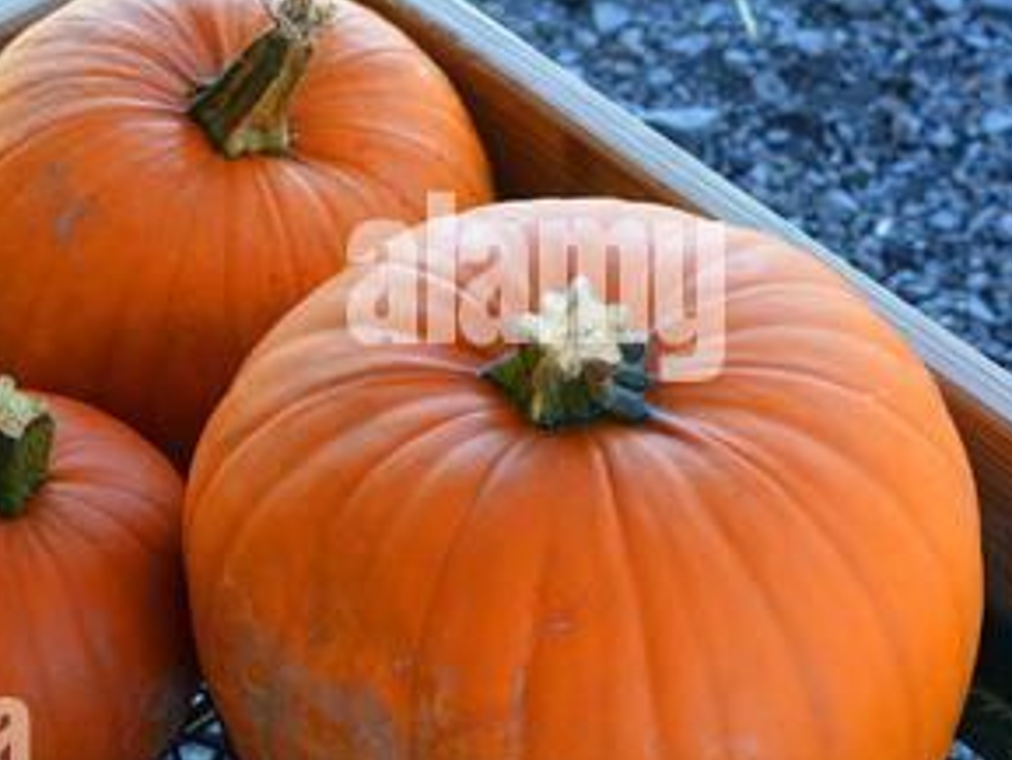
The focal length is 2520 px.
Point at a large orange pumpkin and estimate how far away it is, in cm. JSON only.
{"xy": [586, 530], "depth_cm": 97.9}
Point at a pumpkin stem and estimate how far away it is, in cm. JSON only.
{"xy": [264, 75], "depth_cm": 116.5}
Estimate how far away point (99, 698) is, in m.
1.08
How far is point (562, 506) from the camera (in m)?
0.98
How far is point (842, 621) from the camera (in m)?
0.99
